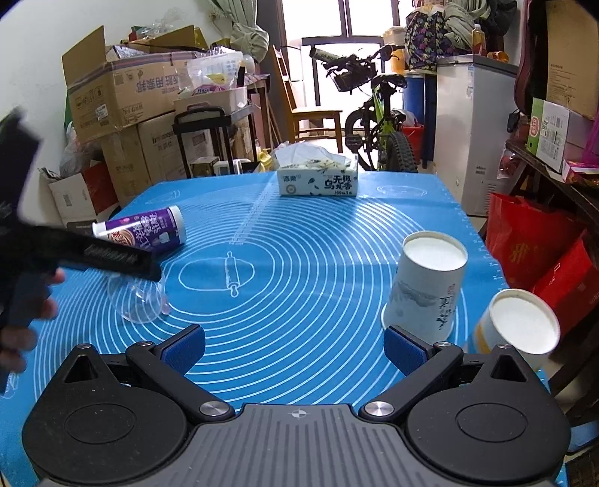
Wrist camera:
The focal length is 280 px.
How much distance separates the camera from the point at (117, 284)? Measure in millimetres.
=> 324 millimetres
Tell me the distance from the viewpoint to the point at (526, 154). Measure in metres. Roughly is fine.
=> 0.72 metres
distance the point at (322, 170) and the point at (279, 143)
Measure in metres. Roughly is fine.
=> 1.64 metres
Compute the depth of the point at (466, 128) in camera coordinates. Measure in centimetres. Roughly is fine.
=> 107 centimetres
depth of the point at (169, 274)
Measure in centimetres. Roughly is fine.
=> 33 centimetres
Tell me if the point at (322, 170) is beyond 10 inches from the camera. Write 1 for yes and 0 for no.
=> 1
